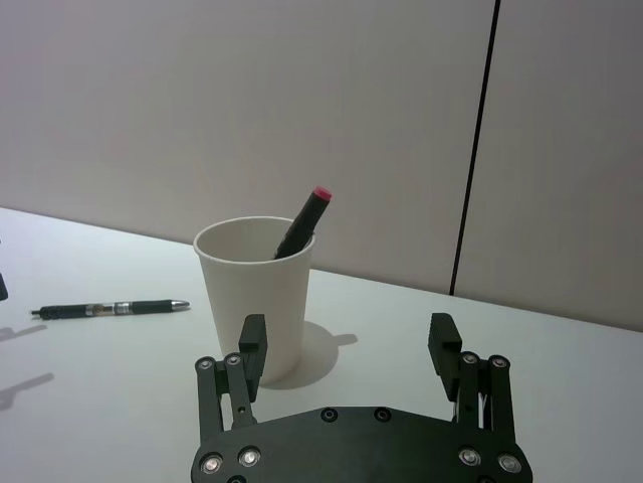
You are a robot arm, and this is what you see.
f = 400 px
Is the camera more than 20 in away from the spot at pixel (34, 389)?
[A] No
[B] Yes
A
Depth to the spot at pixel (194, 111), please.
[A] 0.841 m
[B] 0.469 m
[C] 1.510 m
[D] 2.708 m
B
